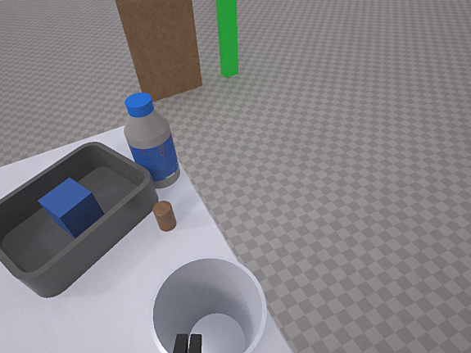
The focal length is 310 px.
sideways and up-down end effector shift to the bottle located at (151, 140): Left 60 mm and up 119 mm
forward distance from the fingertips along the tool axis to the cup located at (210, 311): 139 mm
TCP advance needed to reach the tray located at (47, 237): 227 mm
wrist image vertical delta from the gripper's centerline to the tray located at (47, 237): Up 2 mm
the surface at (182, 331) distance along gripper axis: 114 mm
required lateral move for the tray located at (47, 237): Left
